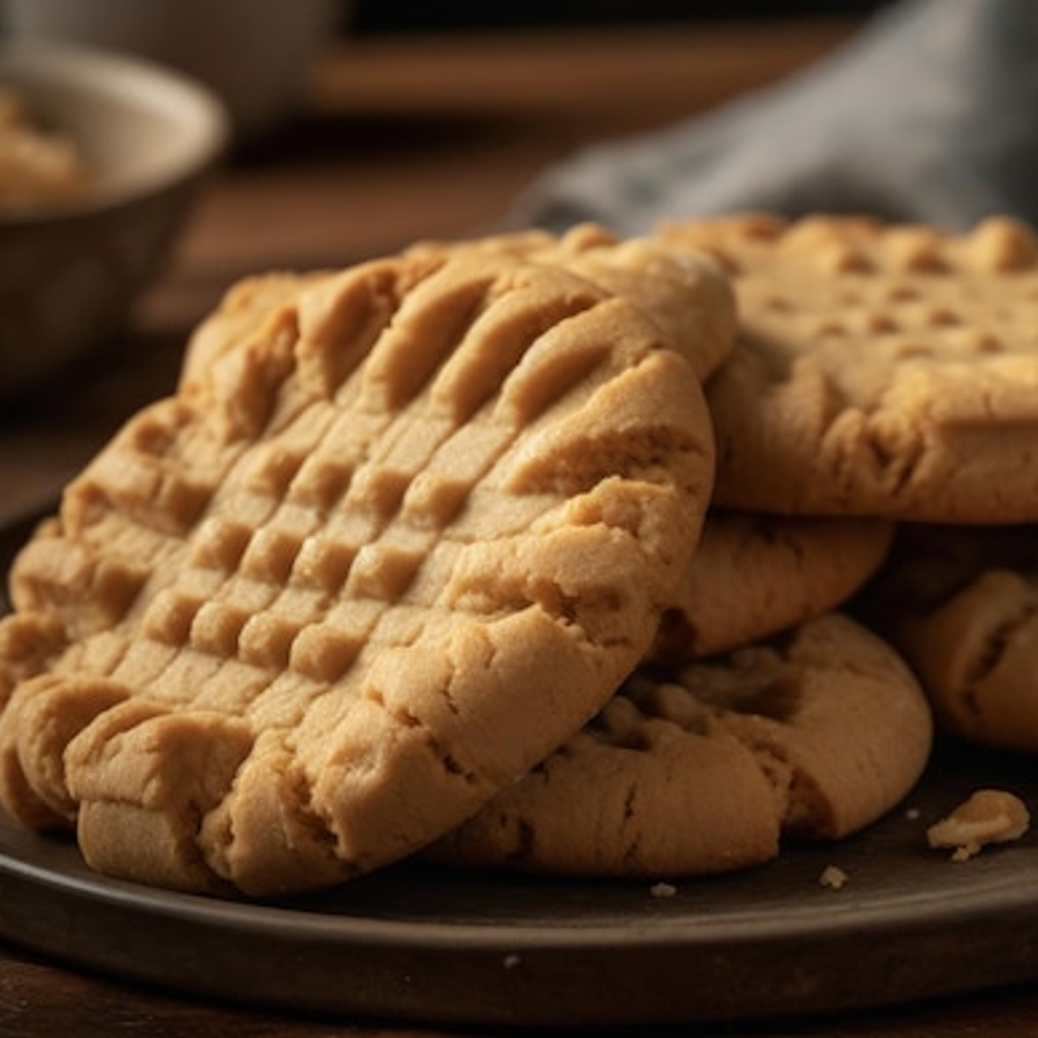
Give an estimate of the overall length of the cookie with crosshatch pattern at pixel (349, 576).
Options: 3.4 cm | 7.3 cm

7.3 cm

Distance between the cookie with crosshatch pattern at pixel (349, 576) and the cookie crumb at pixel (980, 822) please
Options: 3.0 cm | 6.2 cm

6.2 cm

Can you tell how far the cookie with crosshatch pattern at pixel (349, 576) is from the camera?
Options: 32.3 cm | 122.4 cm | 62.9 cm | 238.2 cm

32.3 cm

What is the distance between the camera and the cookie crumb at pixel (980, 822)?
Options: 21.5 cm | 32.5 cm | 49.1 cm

32.5 cm

